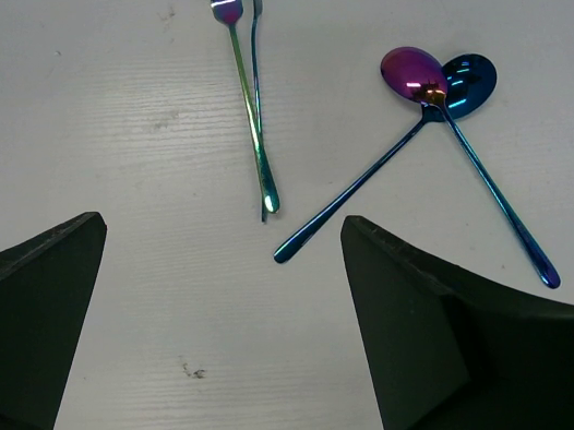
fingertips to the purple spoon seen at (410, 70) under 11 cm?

no

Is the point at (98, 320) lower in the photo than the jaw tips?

yes

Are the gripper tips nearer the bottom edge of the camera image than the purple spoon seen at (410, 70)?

yes

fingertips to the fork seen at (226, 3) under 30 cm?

yes

